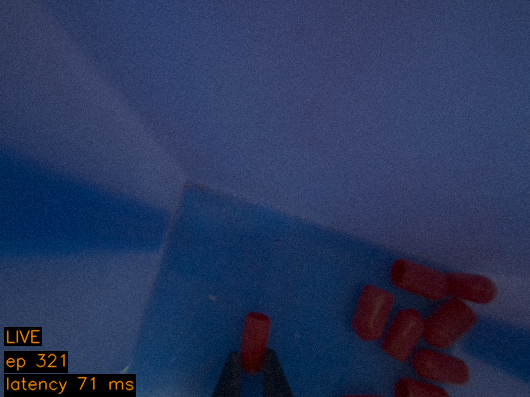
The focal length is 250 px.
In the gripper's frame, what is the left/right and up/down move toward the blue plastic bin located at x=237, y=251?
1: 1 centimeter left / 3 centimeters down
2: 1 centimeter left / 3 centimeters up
2: 1 centimeter left / 3 centimeters up
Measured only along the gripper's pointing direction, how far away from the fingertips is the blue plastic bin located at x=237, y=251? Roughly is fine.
3 centimeters
